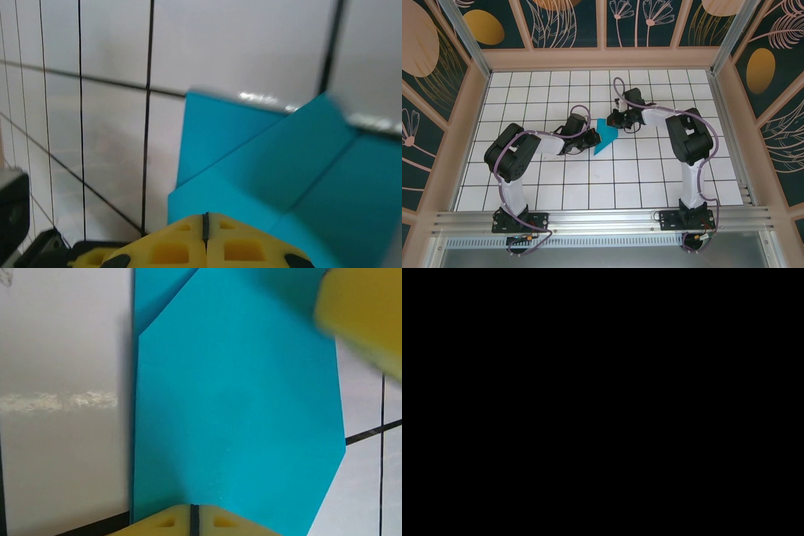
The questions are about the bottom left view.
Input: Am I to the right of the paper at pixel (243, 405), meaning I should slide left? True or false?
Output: False
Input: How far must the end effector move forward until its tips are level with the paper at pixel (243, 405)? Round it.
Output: About 0.03 m
